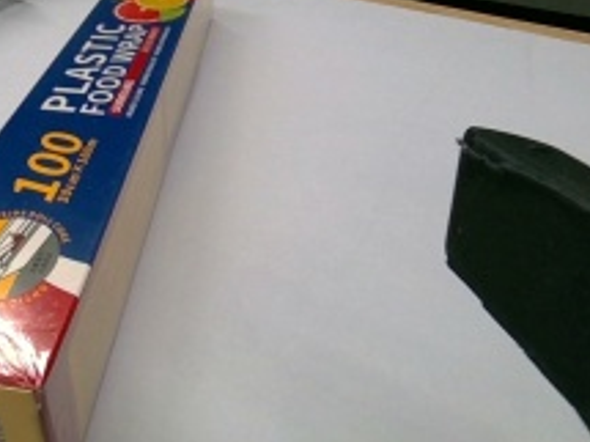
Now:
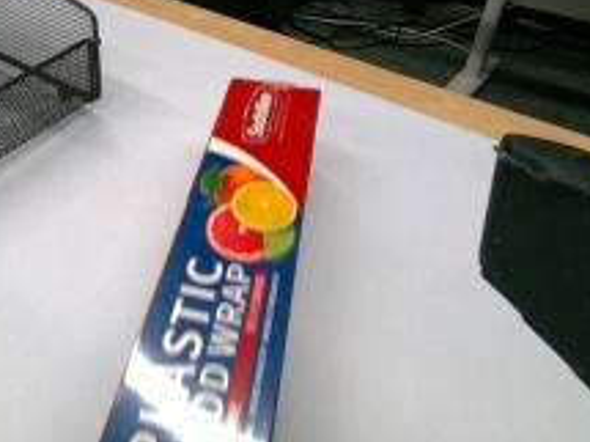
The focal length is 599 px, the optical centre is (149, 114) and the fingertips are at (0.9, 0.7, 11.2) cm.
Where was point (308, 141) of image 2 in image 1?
out of view
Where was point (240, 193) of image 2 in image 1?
out of view
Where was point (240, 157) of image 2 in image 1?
out of view
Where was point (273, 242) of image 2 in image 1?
[165, 13]
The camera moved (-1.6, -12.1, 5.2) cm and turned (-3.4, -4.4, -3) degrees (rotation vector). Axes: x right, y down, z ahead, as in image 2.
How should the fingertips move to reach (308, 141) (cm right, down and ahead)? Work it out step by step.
In image 1: out of view, so can't triangulate
Estimated depth ~ 30.5 cm
Right of the camera = (x - centre x) * depth / focal length = (308 - 149) * 30.5 / 599 = 8.1 cm
Down from the camera = (y - centre y) * depth / focal length = (141 - 114) * 30.5 / 599 = 1.4 cm
Offset = (right, down, depth) - fingertips = (8.1, 1.4, 30.5) - (0.9, 0.7, 11.2) = (7.2, 0.7, 19.3) cm
Between the fingers? no
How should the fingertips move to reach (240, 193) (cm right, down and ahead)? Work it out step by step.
In image 1: out of view, so can't triangulate
Estimated depth ~ 27.3 cm
Right of the camera = (x - centre x) * depth / focal length = (240 - 149) * 27.3 / 599 = 4.1 cm
Down from the camera = (y - centre y) * depth / focal length = (193 - 114) * 27.3 / 599 = 3.6 cm
Offset = (right, down, depth) - fingertips = (4.1, 3.6, 27.3) - (0.9, 0.7, 11.2) = (3.2, 2.9, 16.1) cm
Between the fingers? no
